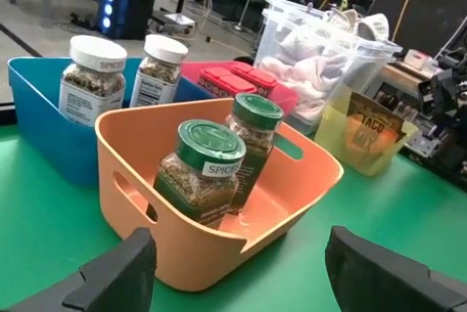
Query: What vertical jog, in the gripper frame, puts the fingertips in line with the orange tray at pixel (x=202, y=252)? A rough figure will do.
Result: down by 48 mm
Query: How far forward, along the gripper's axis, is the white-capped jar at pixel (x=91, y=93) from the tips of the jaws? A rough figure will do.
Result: 187 mm
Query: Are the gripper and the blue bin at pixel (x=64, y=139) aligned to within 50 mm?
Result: no
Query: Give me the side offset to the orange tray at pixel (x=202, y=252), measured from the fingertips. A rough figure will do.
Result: left by 14 mm
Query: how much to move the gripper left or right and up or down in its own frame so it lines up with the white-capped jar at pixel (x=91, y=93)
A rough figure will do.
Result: left by 109 mm / up by 35 mm
